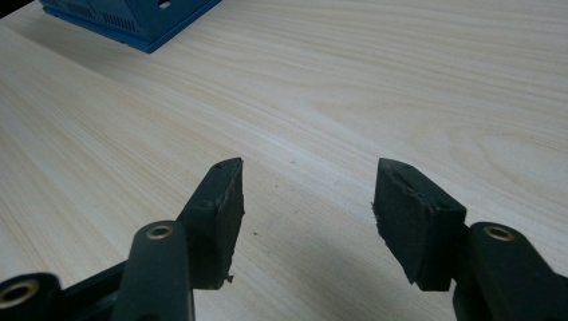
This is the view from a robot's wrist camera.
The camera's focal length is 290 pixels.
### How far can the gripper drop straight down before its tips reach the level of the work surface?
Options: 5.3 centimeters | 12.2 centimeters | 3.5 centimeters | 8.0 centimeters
3.5 centimeters

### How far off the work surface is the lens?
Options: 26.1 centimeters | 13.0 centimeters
13.0 centimeters

